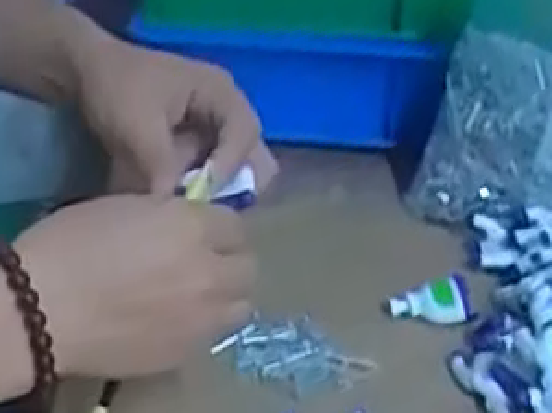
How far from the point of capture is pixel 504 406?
1.714ft

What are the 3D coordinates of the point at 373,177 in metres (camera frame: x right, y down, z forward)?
(0.061, -0.019, 0.708)

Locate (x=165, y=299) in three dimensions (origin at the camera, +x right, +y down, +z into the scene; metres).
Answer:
(-0.042, 0.035, 0.414)

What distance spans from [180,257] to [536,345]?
18.6 cm

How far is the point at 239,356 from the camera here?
0.547 metres

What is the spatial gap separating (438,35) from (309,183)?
0.119 metres

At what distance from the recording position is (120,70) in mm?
528

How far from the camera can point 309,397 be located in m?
0.533

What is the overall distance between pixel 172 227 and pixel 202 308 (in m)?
0.037

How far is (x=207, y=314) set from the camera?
43.3 centimetres

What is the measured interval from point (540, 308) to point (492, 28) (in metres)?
0.206

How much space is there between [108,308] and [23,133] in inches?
25.04

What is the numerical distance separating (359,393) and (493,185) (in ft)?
0.541

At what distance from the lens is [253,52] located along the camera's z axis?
2.271ft

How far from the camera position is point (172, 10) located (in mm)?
732

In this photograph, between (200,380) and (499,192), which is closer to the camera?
(200,380)

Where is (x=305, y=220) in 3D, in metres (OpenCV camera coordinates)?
(0.017, 0.008, 0.652)

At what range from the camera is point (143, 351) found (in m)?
0.419

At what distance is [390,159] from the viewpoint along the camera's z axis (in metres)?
0.730
